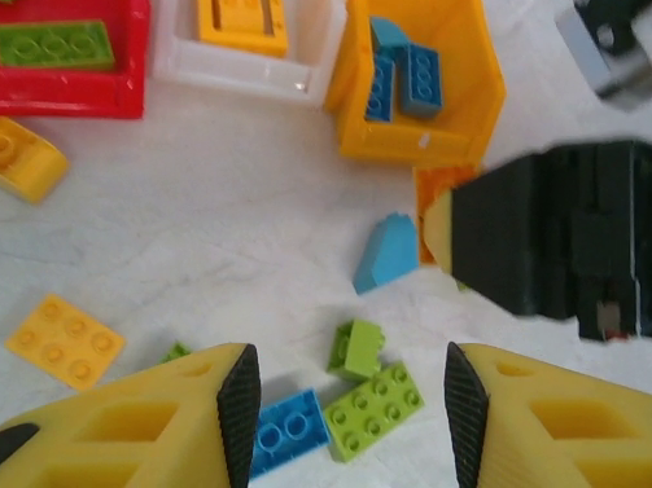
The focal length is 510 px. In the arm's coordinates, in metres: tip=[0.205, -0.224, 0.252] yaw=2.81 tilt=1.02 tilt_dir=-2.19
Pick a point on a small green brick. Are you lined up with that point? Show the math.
Small green brick: at (359, 348)
Spot straight below the gripper: (175, 430)
Gap right in the image ≈ 0.097 m
Gap up in the image ≈ 0.045 m
Image right, in the arm's axes = (cos(yaw), sin(yaw)) = (cos(2.81), sin(2.81)) = (-0.946, 0.326)
Image up, in the arm's axes = (-sin(yaw), cos(yaw)) = (-0.326, -0.946)
Move = gap right × image right + gap up × image up = 0.097 × (-0.946, 0.326) + 0.045 × (-0.326, -0.946) = (-0.106, -0.011) m
Target = tip + move = (0.205, -0.224) + (-0.106, -0.011) = (0.099, -0.235) m
Distance to move = √((-0.106)² + (-0.011)²) = 0.107 m
Lined up (within 0.02 m)? 0.107 ≥ 0.02, so no
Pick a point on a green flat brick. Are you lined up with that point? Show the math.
Green flat brick: at (376, 410)
Spot straight below the gripper: (175, 430)
Gap right in the image ≈ 0.113 m
Gap up in the image ≈ 0.012 m
Image right, in the arm's axes = (cos(yaw), sin(yaw)) = (cos(2.81), sin(2.81)) = (-0.946, 0.326)
Image up, in the arm's axes = (-sin(yaw), cos(yaw)) = (-0.326, -0.946)
Move = gap right × image right + gap up × image up = 0.113 × (-0.946, 0.326) + 0.012 × (-0.326, -0.946) = (-0.111, 0.025) m
Target = tip + move = (0.205, -0.224) + (-0.111, 0.025) = (0.094, -0.199) m
Distance to move = √((-0.111)² + 0.025²) = 0.114 m
Lined up (within 0.02 m)? 0.114 ≥ 0.02, so no
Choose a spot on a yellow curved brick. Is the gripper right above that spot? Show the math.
Yellow curved brick: at (3, 154)
Spot straight below the gripper: (175, 430)
Gap right in the image ≈ -0.118 m
Gap up in the image ≈ 0.136 m
Image right, in the arm's axes = (cos(yaw), sin(yaw)) = (cos(2.81), sin(2.81)) = (-0.946, 0.326)
Image up, in the arm's axes = (-sin(yaw), cos(yaw)) = (-0.326, -0.946)
Move = gap right × image right + gap up × image up = -0.118 × (-0.946, 0.326) + 0.136 × (-0.326, -0.946) = (0.067, -0.167) m
Target = tip + move = (0.205, -0.224) + (0.067, -0.167) = (0.272, -0.391) m
Distance to move = √(0.067² + (-0.167)²) = 0.180 m
Lined up (within 0.02 m)? 0.180 ≥ 0.02, so no
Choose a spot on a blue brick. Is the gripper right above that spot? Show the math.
Blue brick: at (285, 430)
Spot straight below the gripper: (175, 430)
Gap right in the image ≈ 0.056 m
Gap up in the image ≈ 0.000 m
Image right, in the arm's axes = (cos(yaw), sin(yaw)) = (cos(2.81), sin(2.81)) = (-0.946, 0.326)
Image up, in the arm's axes = (-sin(yaw), cos(yaw)) = (-0.326, -0.946)
Move = gap right × image right + gap up × image up = 0.056 × (-0.946, 0.326) + 0.000 × (-0.326, -0.946) = (-0.053, 0.018) m
Target = tip + move = (0.205, -0.224) + (-0.053, 0.018) = (0.152, -0.206) m
Distance to move = √((-0.053)² + 0.018²) = 0.056 m
Lined up (within 0.02 m)? 0.056 ≥ 0.02, so no
